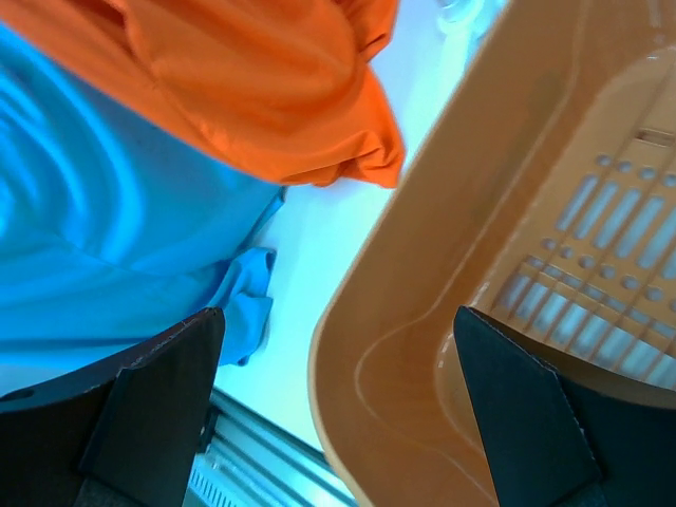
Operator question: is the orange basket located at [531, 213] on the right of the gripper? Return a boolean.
true

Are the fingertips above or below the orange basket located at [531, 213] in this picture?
below

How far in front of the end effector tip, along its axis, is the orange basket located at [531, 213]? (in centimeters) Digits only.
16.9

